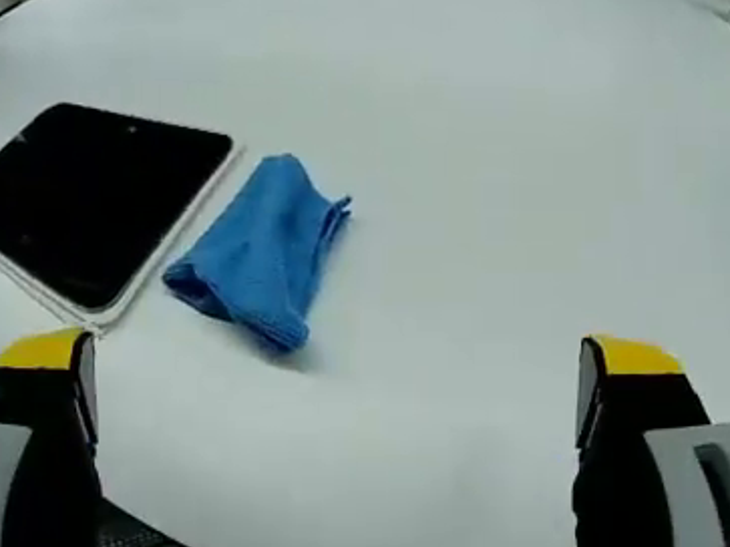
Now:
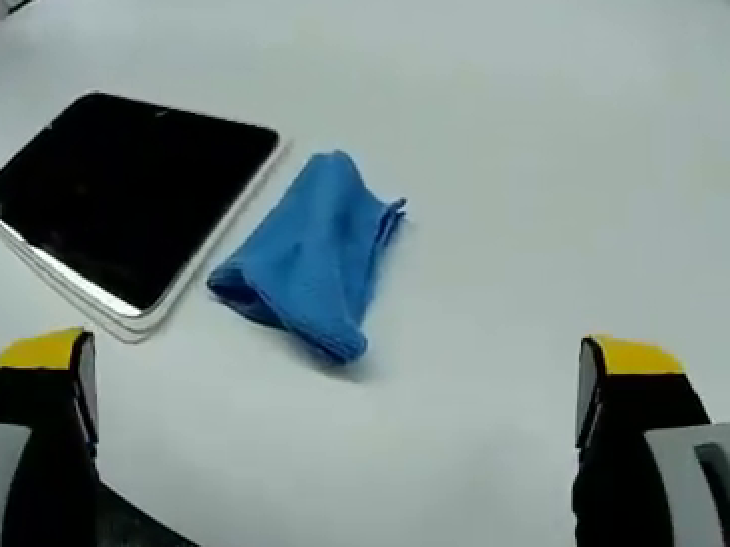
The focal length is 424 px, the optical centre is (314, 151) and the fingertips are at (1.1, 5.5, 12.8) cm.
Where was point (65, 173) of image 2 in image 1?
[34, 182]
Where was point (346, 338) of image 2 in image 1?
[289, 327]
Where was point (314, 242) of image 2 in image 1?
[262, 240]
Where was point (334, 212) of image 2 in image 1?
[281, 211]
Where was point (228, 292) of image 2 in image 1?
[181, 287]
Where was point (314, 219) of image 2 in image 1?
[262, 218]
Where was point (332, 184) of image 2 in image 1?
[281, 185]
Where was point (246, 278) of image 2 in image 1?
[197, 273]
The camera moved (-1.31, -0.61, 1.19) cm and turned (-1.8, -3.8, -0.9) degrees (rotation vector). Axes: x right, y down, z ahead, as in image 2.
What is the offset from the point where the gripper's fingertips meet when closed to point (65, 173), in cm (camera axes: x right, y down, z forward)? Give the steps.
Match in image 1: (34, 182)
Lens distortion: too large to triangulate
Depth ≈ 28.2 cm
Right of the camera ≈ -18.9 cm
Down from the camera ≈ 1.7 cm
From the fingertips = (right, down, depth) − fingertips = (-18.9, 1.7, 28.2) − (1.1, 5.5, 12.8) = (-20.0, -3.8, 15.4) cm
Between the fingers? no
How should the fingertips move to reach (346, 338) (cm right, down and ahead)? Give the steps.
Match in image 1: (289, 327)
Lens distortion: too large to triangulate
Depth ≈ 15.9 cm
Right of the camera ≈ 1.3 cm
Down from the camera ≈ 7.6 cm
From the fingertips = (right, down, depth) − fingertips = (1.3, 7.6, 15.9) − (1.1, 5.5, 12.8) = (0.2, 2.1, 3.1) cm
Between the fingers? no
